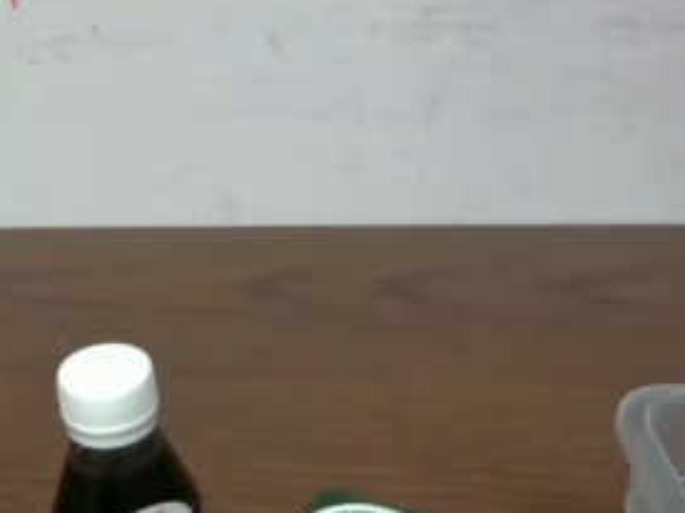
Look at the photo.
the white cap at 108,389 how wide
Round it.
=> 3 centimeters
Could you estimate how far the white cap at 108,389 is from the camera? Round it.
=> 24 centimeters
